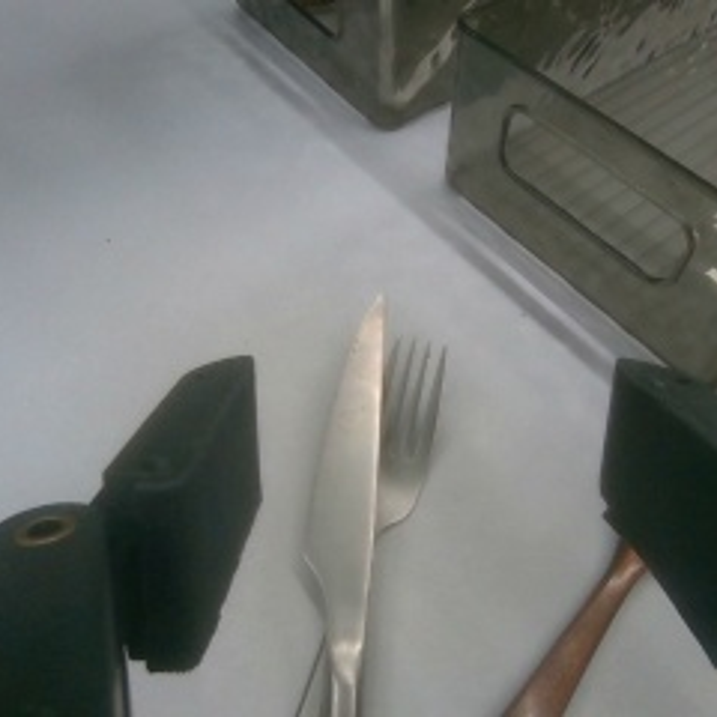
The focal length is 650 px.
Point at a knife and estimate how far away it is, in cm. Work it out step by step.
Location: (345, 491)
Opposite edges: (312, 502), (374, 507)
Size in pixels = sqrt((374 - 312)**2 + (507 - 502)**2) = 62 px
True size ~ 1.9 cm
Distance = focal length * true size / size in pixels = 650 * 1.9 / 62 = 19.9 cm
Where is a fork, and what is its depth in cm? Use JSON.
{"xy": [410, 416], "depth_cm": 23.1}
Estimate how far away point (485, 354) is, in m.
0.25
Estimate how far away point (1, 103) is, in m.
0.33
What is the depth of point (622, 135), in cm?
20.3
